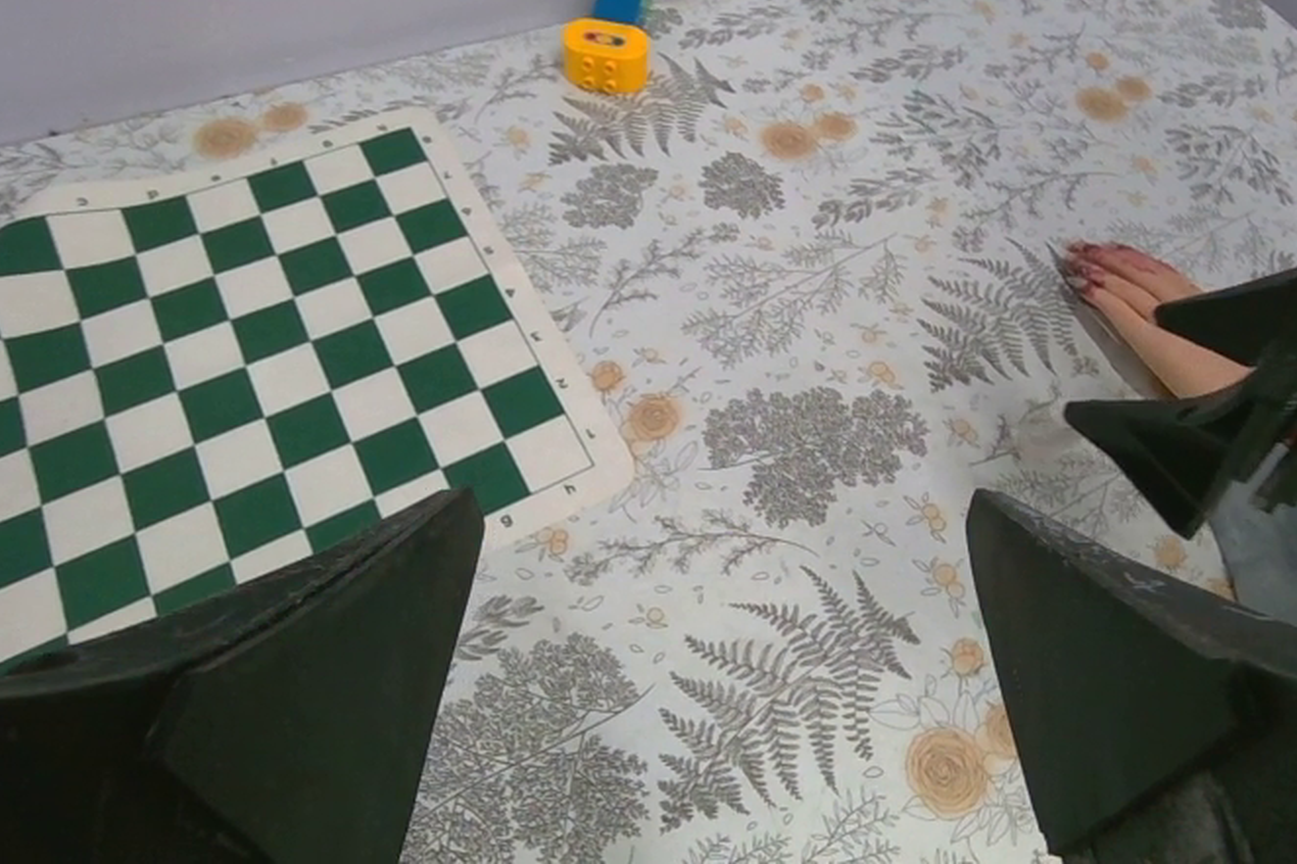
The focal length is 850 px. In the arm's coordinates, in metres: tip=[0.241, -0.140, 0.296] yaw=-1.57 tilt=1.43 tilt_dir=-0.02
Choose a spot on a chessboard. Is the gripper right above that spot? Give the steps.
Chessboard: at (238, 353)
Where the gripper would land: (668, 767)
Error right in the picture: about -0.254 m
Error up in the picture: about 0.216 m
Picture right, in the arm's axes = (cos(yaw), sin(yaw)) = (cos(-1.57), sin(-1.57)) = (0.001, -1.000)
Picture up, in the arm's axes = (-sin(yaw), cos(yaw)) = (1.000, 0.001)
Move = error right * picture right + error up * picture up = -0.254 * (0.001, -1.000) + 0.216 * (1.000, 0.001) = (0.216, 0.254) m
Target = tip + move = (0.241, -0.140) + (0.216, 0.254) = (0.457, 0.114) m
Length of the move = sqrt(0.216^2 + 0.254^2) = 0.333 m
Lined up (within 0.02 m)? 0.333 >= 0.02, so no
